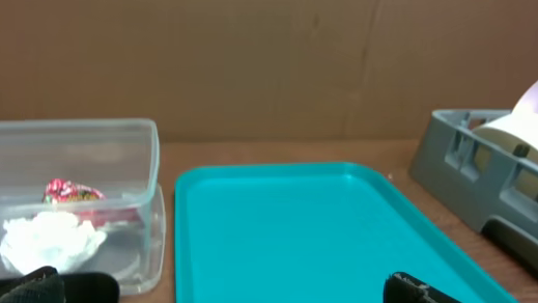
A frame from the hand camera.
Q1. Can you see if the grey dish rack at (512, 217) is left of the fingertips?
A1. No

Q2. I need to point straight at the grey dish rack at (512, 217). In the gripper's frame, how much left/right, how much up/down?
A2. Right 12.6 inches, then down 5.6 inches

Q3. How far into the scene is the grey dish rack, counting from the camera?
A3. 14.6 inches

